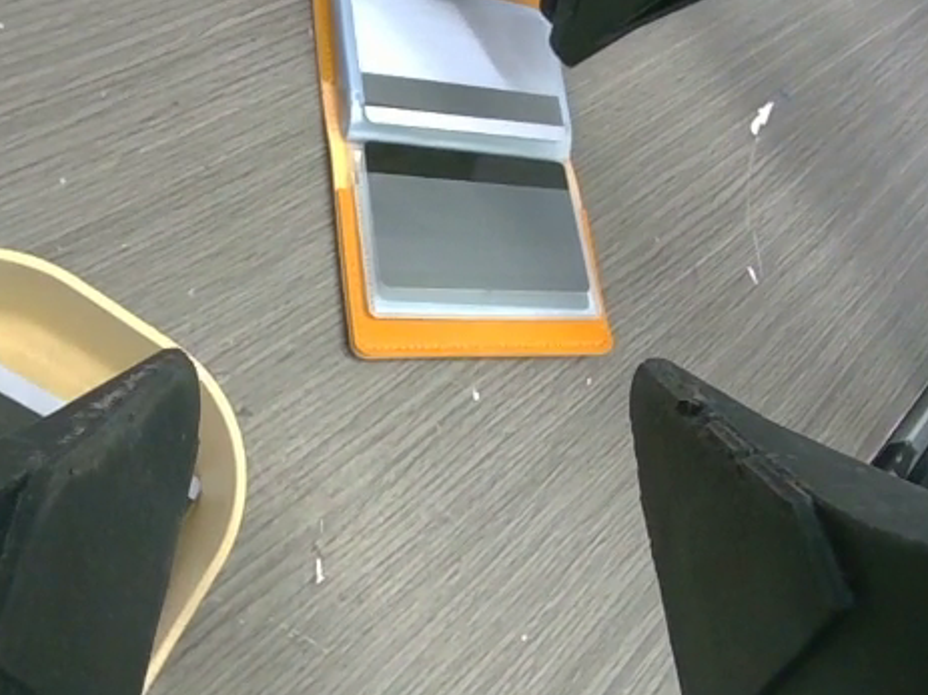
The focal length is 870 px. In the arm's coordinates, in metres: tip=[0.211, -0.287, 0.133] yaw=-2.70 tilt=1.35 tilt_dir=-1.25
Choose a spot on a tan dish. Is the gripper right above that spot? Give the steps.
Tan dish: pixel (11, 303)
Spot straight below the gripper: (225, 498)
Gap right in the image ≈ -0.065 m
Gap up in the image ≈ 0.037 m
Image right, in the arm's axes = (cos(yaw), sin(yaw)) = (cos(-2.70), sin(-2.70)) = (-0.904, -0.427)
Image up, in the arm's axes = (-sin(yaw), cos(yaw)) = (0.427, -0.904)
Move = gap right · image right + gap up · image up = -0.065 · (-0.904, -0.427) + 0.037 · (0.427, -0.904) = (0.075, -0.006) m
Goal = tip + move = (0.211, -0.287) + (0.075, -0.006) = (0.286, -0.293) m
Distance to move = √(0.075² + (-0.006)²) = 0.075 m
Lined up (within 0.02 m)? 0.075 ≥ 0.02, so no
